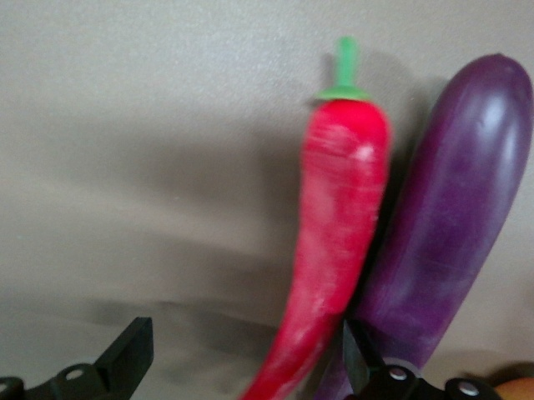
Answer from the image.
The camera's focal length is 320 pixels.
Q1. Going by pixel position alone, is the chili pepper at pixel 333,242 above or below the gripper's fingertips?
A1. The chili pepper at pixel 333,242 appears above the gripper's fingertips in the shot.

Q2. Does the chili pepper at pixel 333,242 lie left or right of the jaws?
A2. Right, that's it.

